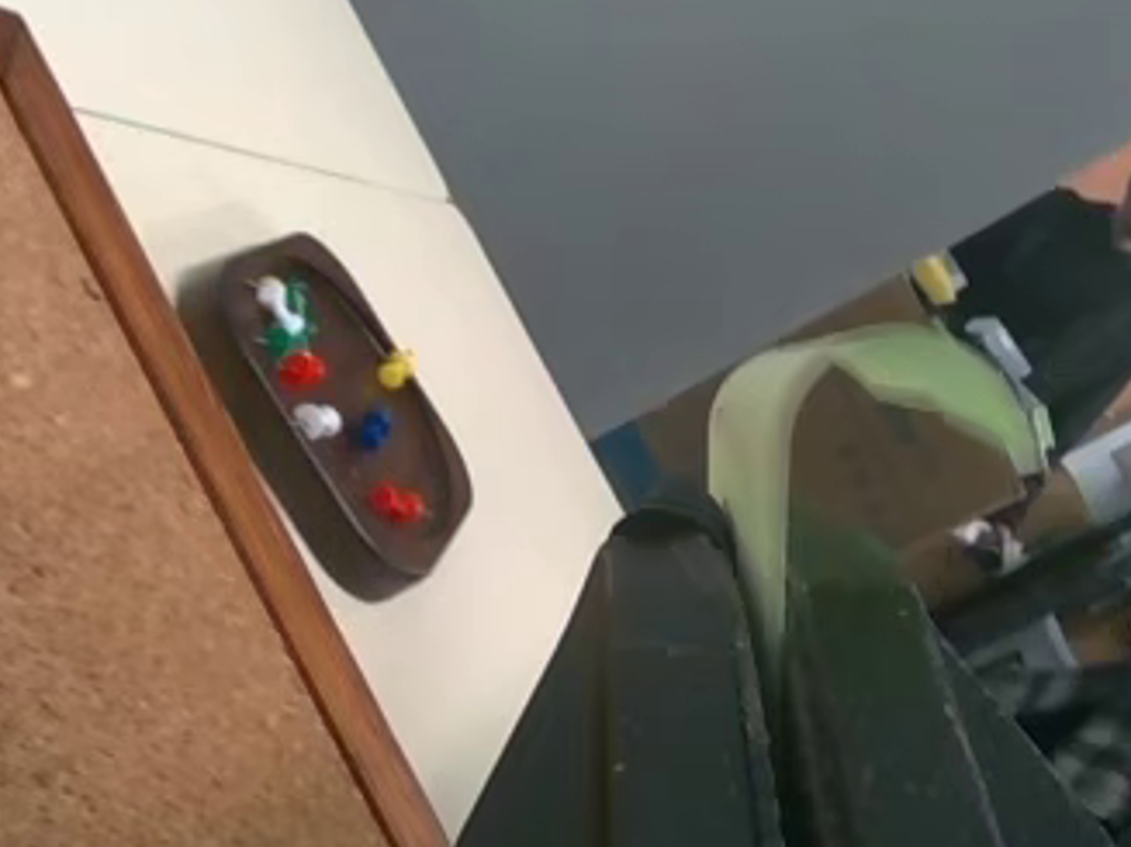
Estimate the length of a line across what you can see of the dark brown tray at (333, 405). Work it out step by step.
Actual span ≈ 9.0 cm
Endpoints: (252, 249), (423, 578)
Apparent span = √((423 − 252)² + (578 − 249)²) = 371 px
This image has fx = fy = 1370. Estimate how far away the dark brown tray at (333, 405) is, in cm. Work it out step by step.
Depth = focal length × actual span ÷ apparent span = 1370 × 9.0 ÷ 371 = 33.2 cm
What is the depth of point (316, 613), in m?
0.262
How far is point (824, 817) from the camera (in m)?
0.066
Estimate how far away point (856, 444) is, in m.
0.105
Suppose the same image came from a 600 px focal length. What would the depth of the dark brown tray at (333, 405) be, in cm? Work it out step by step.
Depth = focal length × actual span ÷ apparent span = 600 × 9.0 ÷ 371 = 14.6 cm
